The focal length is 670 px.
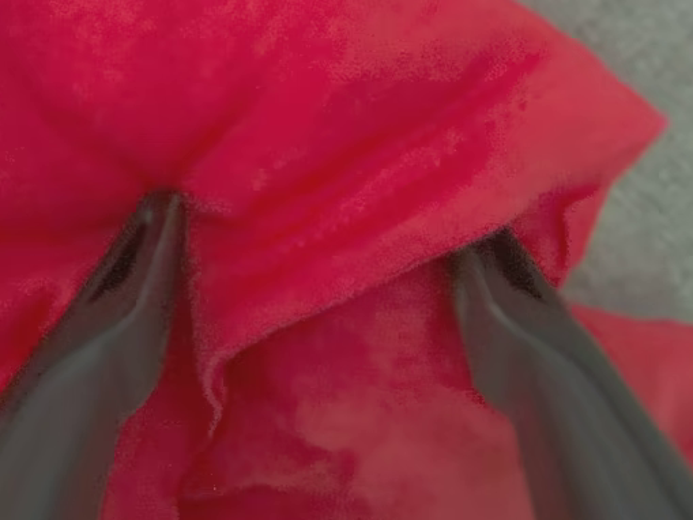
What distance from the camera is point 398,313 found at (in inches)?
4.05

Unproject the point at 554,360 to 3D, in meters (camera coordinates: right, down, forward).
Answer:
(0.023, 0.011, 0.079)

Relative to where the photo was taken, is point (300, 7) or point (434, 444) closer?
point (300, 7)

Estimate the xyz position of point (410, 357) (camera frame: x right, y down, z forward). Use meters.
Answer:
(0.010, 0.014, 0.104)

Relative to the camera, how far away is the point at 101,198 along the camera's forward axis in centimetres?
9.6

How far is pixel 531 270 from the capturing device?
0.298 ft

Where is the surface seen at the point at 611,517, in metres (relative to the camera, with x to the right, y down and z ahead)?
(0.025, 0.024, 0.066)

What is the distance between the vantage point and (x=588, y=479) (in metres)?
0.069

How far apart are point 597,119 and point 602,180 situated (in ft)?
0.033

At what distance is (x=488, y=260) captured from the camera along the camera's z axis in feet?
0.306

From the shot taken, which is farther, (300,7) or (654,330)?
(654,330)

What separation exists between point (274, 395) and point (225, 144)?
40 mm

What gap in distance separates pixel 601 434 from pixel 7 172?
0.082 metres

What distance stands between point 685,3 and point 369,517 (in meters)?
0.090

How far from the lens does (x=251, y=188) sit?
0.094 m

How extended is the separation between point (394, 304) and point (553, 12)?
4.8 cm

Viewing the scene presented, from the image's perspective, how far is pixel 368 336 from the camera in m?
0.103

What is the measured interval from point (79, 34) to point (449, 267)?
0.062 meters

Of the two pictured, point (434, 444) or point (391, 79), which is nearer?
point (391, 79)

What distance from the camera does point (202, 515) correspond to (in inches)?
4.33

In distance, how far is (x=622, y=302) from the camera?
4.25 inches
